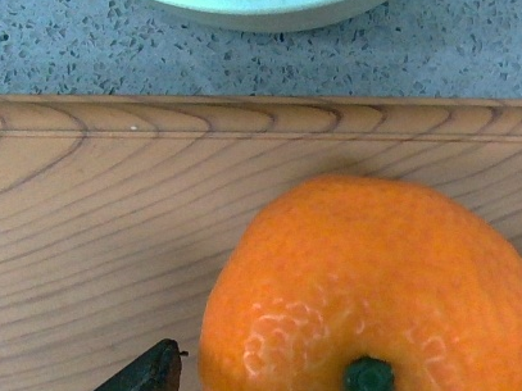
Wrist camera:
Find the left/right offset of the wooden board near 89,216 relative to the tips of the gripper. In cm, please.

8.4 cm left.

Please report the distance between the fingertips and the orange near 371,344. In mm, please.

About 20 mm from the orange near 371,344.

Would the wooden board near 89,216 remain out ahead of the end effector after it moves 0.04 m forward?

yes

